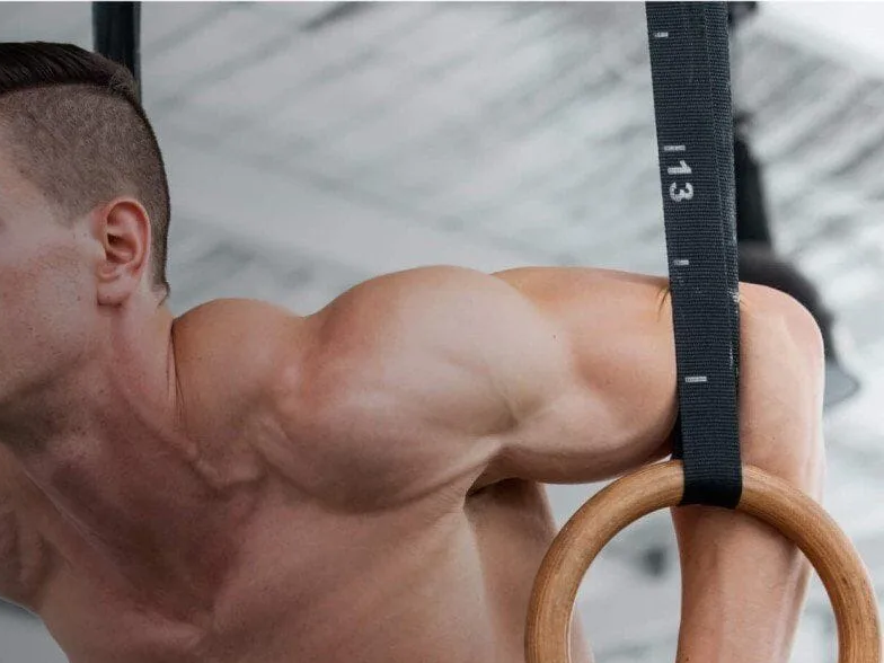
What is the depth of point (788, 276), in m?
3.638
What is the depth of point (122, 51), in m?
2.689
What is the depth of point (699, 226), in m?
2.258
